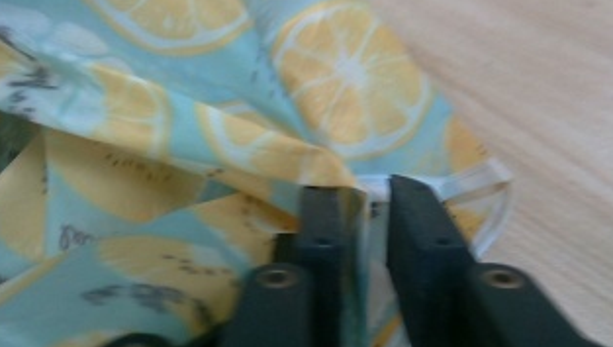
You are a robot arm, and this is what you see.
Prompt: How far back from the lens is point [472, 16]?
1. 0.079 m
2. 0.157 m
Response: 2

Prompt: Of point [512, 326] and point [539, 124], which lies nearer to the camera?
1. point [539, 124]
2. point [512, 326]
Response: 2

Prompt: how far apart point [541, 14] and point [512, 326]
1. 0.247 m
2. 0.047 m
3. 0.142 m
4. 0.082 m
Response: 3

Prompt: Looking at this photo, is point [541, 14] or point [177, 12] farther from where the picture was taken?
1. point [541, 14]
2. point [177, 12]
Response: 1

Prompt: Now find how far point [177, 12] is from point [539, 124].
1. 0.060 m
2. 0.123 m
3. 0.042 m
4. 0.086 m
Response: 2

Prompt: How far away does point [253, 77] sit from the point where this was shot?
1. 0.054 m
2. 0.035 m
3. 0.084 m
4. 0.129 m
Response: 4

